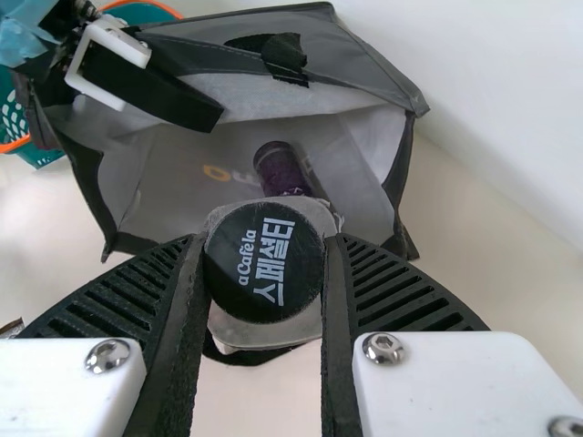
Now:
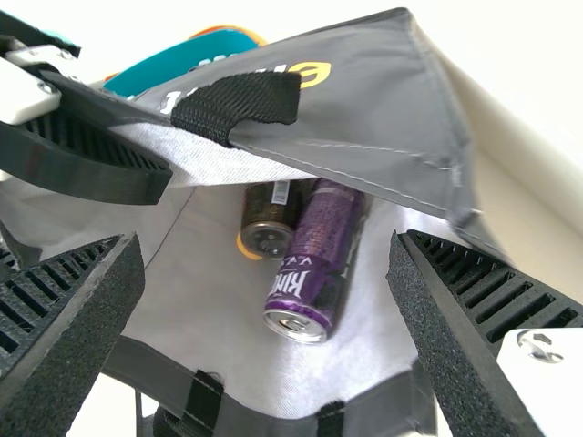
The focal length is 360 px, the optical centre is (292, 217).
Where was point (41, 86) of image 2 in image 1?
[140, 43]
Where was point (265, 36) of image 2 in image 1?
[177, 12]
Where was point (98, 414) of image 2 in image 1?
hidden
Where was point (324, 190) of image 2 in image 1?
[282, 138]
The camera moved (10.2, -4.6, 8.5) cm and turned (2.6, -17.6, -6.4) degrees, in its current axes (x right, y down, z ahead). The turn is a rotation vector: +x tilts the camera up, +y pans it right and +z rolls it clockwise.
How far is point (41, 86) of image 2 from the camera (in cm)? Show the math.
Same point in image 1: (140, 43)
Lens distortion: small
Without the rotation = (140, 43) rotated by (-2.6, 17.6, 6.4) degrees = (277, 65)
Shift in x = 277 - 41 = 236 px
Pixels from centre = 277 - 292 = -15 px
Depth = (focal length × move right - pixels from centre × move ahead) / shift = (360 × 10.2 - (-15) × 8.5) / 236 = (3672 - (-127.5)) / 236 = 3799.5 / 236 = 16.1 cm
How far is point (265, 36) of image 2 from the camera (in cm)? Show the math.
Same point in image 1: (177, 12)
Lens distortion: small
Without the rotation = (177, 12) rotated by (-2.6, 17.6, 6.4) degrees = (313, 36)
Shift in x = 313 - 265 = 48 px
Pixels from centre = 313 - 292 = 21 px
Depth = (focal length × move right - pixels from centre × move ahead) / shift = (360 × 10.2 - 21 × 8.5) / 48 = (3672 - 178.5) / 48 = 3493.5 / 48 = 72.8 cm
